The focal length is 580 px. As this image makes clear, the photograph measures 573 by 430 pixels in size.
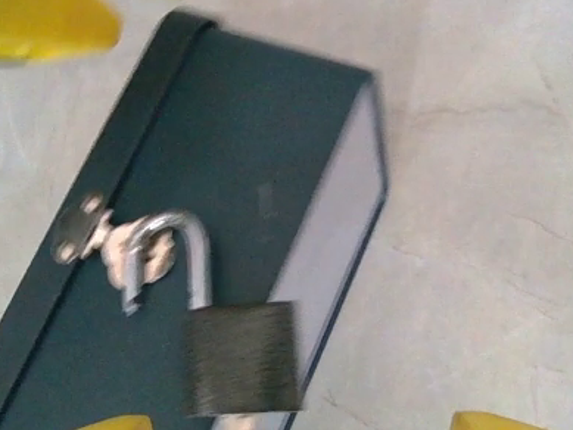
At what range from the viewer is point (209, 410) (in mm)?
147

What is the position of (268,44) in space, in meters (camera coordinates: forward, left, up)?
(0.192, 0.006, 0.056)

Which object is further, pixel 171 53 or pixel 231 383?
pixel 171 53

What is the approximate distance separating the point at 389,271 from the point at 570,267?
0.272ft

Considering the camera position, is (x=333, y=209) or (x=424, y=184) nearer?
(x=333, y=209)

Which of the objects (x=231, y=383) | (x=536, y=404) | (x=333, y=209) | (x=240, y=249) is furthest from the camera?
(x=536, y=404)

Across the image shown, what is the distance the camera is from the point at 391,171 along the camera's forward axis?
0.983 ft

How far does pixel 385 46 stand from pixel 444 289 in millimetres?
140

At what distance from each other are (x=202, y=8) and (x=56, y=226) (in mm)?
225

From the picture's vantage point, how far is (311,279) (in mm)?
199

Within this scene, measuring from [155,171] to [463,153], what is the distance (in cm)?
17.1

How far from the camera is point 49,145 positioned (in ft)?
1.172

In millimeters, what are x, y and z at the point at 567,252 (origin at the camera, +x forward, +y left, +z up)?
(267, -131, -18)

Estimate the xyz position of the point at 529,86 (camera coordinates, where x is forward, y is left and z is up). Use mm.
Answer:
(296, -125, 66)

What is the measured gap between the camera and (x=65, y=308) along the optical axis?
0.176 meters

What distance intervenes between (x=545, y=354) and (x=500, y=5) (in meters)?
0.186

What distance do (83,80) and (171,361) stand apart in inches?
10.12

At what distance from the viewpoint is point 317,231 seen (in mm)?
182

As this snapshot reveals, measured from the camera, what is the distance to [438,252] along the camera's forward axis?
0.281 m

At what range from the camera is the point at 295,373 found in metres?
0.149

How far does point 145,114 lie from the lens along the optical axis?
189 mm

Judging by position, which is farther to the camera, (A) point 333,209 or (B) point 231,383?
(A) point 333,209

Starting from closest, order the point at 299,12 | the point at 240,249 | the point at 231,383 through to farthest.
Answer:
the point at 231,383 → the point at 240,249 → the point at 299,12
